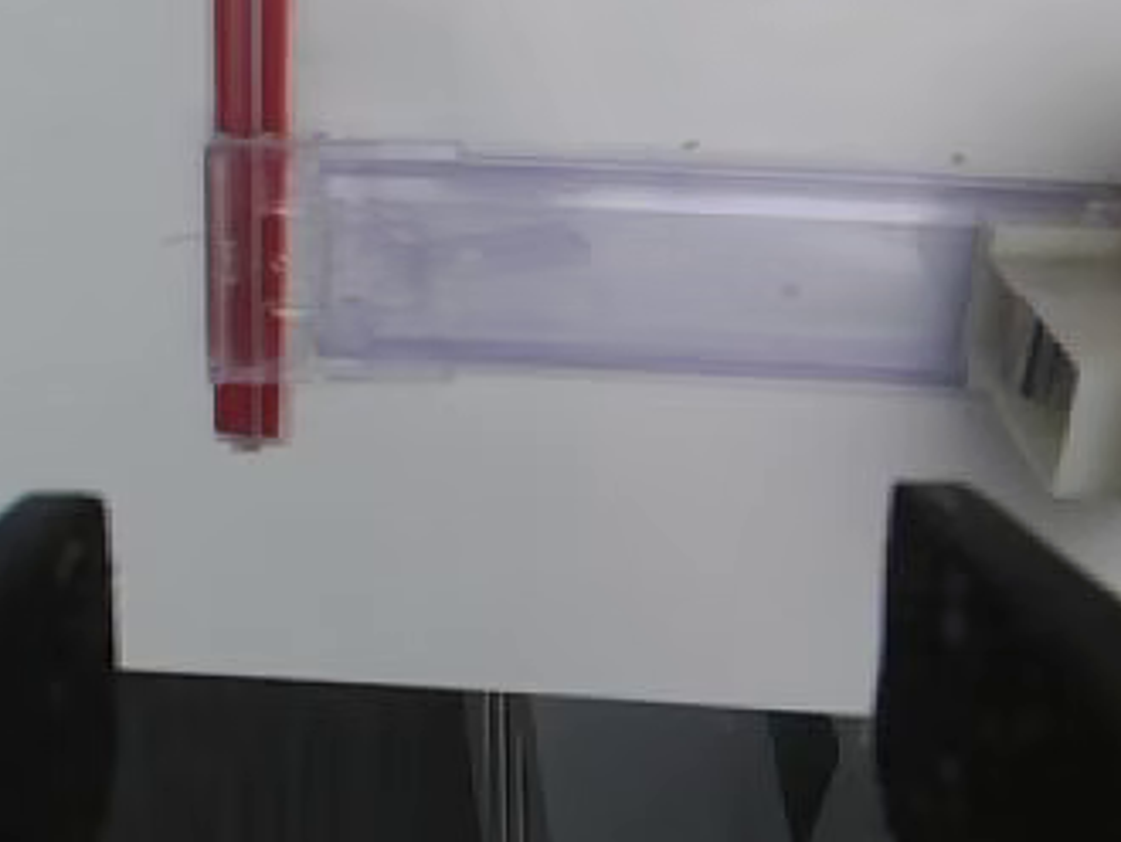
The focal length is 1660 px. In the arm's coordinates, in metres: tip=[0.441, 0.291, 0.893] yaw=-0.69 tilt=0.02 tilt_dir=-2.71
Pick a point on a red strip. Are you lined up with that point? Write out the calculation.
Red strip: at (246, 62)
Going straight down, the gripper lands at: (493, 73)
Offset right in the picture ≈ -0.036 m
Offset up in the picture ≈ 0.001 m
Picture right, in the arm's axes = (cos(yaw), sin(yaw)) = (cos(-0.69), sin(-0.69)) = (0.771, -0.637)
Picture up, in the arm's axes = (-sin(yaw), cos(yaw)) = (0.637, 0.771)
Move = offset right * picture right + offset up * picture up = -0.036 * (0.771, -0.637) + 0.001 * (0.637, 0.771) = (-0.027, 0.024) m
Goal = tip + move = (0.441, 0.291) + (-0.027, 0.024) = (0.414, 0.315) m
Length of the move = sqrt((-0.027)^2 + 0.024^2) = 0.036 m
Lined up (within 0.02 m)? 0.036 >= 0.02, so no
